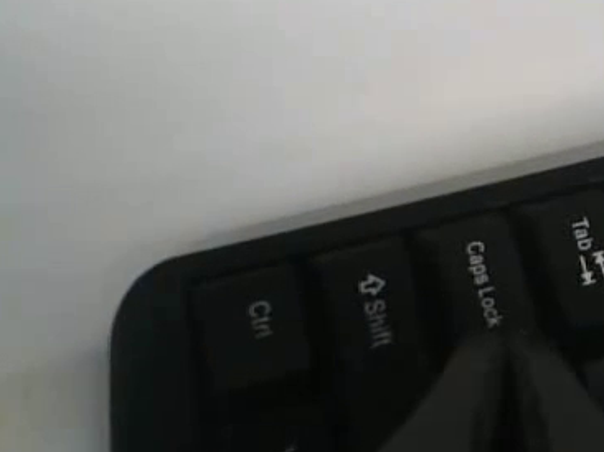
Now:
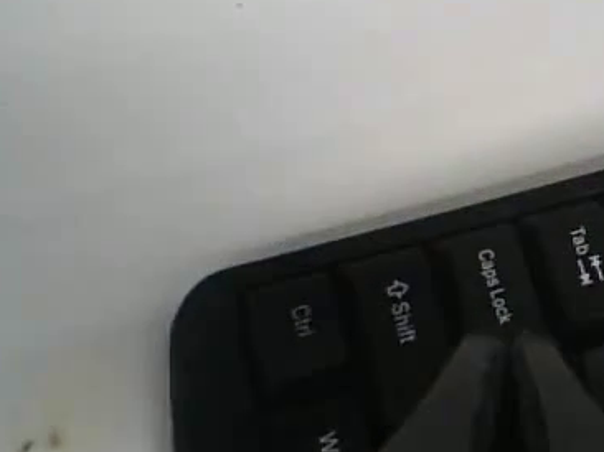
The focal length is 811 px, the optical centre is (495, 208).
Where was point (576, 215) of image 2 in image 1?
[579, 205]
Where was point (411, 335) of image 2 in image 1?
[386, 338]
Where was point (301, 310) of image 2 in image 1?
[259, 307]
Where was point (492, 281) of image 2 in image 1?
[481, 278]
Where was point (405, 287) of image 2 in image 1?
[380, 283]
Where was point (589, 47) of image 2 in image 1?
[596, 14]
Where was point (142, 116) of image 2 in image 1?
[89, 79]
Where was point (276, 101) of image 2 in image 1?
[242, 66]
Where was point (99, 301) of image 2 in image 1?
[34, 289]
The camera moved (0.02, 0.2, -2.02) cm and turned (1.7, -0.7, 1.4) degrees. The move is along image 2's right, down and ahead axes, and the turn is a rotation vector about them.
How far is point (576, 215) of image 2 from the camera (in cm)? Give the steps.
In image 1: (579, 205)
Lens distortion: small
With the camera's turn undone = (579, 205) rotated by (-1.7, 0.7, -1.4) degrees = (589, 227)
Disparity in x = 589 − 576 = 13 px
Pixels from centre = 589 − 495 = 94 px
Depth = (focal length × move right − pixels from centre × move ahead) / disparity = (811 × 0.02 − 94 × (-2.02)) / 13 = (16.22 − (-189.88)) / 13 = 206.1 / 13 = 15.9 cm
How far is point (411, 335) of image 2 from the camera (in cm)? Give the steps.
In image 1: (386, 338)
Lens distortion: small
With the camera's turn undone = (386, 338) rotated by (-1.7, 0.7, -1.4) degrees = (399, 365)
Disparity in y = 365 − 335 = 30 px
Pixels from centre = 365 − 208 = 157 px
Depth = (focal length × move down − pixels from centre × move ahead) / disparity = (811 × 0.2 − 157 × (-2.02)) / 30 = (162.2 − (-317.14)) / 30 = 479.34 / 30 = 16.0 cm
